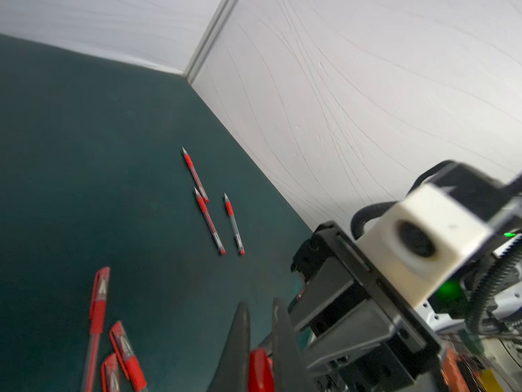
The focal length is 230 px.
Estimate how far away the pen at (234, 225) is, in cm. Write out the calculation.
Actual span ≈ 13.2 cm
Edge pixels: (224, 193), (243, 254)
Apparent span = √((243 - 224)² + (254 - 193)²) = 64 px
Distance = focal length · actual span / apparent span = 230 · 13.2 / 64 = 47.4 cm
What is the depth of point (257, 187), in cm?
61.7
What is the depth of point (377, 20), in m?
0.54
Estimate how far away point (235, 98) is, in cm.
75.0
